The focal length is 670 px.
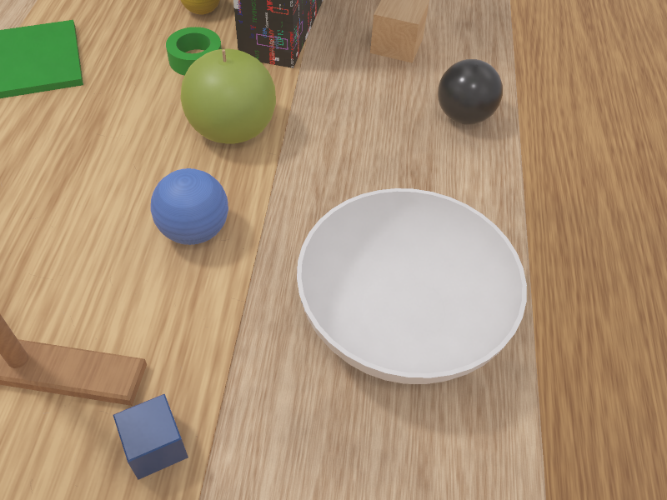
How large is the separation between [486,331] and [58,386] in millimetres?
284

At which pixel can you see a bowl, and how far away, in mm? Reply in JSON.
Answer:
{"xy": [411, 285], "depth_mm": 496}

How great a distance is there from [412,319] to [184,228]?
0.17 m

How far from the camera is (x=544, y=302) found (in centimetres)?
145.9

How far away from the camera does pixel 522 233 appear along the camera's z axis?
1.757 ft

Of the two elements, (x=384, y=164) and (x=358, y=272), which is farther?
(x=384, y=164)

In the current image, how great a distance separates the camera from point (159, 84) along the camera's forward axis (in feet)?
2.05

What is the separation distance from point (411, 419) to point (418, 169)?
227 millimetres

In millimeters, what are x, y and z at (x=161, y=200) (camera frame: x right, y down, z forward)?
(-122, -35, 476)

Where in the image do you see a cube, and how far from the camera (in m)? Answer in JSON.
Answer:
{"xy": [150, 437], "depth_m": 0.389}

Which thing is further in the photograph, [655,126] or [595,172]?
[655,126]

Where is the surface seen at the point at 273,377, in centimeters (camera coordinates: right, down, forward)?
(-4.0, 8.6, 45.2)

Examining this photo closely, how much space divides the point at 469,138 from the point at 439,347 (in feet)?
0.72

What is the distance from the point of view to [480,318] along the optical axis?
1.544 feet

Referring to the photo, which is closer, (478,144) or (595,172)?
(478,144)

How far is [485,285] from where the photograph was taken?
1.580 ft

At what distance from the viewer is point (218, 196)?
486mm

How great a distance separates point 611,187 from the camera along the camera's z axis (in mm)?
1673

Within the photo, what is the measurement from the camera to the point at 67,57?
633 mm

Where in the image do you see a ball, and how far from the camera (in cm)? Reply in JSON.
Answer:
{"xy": [189, 206], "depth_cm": 47.2}
